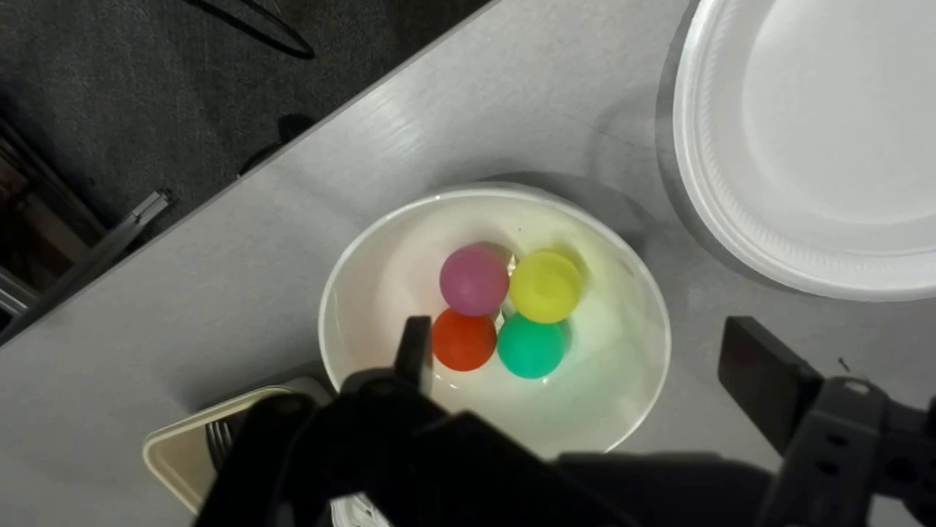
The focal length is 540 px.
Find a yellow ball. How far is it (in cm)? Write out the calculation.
Position in the image: (547, 277)
Endpoints: (529, 319), (561, 255)
Apparent span = √((561 − 529)² + (319 − 255)²) = 72 px
Physical span ≈ 3.9 cm
Distance = focal length × physical span ÷ apparent span = 540 × 3.9 ÷ 72 = 29.2 cm
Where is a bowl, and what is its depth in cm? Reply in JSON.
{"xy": [573, 410], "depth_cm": 32.1}
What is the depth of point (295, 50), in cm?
107.4
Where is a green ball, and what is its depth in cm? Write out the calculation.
Position in the image: (531, 342)
Endpoints: (497, 340), (561, 356)
Apparent span = √((561 − 497)² + (356 − 340)²) = 66 px
Physical span ≈ 3.8 cm
Distance = focal length × physical span ÷ apparent span = 540 × 3.8 ÷ 66 = 31.1 cm
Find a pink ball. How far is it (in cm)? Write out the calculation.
Position in the image: (472, 277)
Endpoints: (474, 244), (474, 315)
Apparent span = 315 − 244 = 71 px
Physical span ≈ 3.9 cm
Distance = focal length × physical span ÷ apparent span = 540 × 3.9 ÷ 71 = 29.7 cm
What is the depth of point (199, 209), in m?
0.341
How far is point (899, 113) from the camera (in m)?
0.268
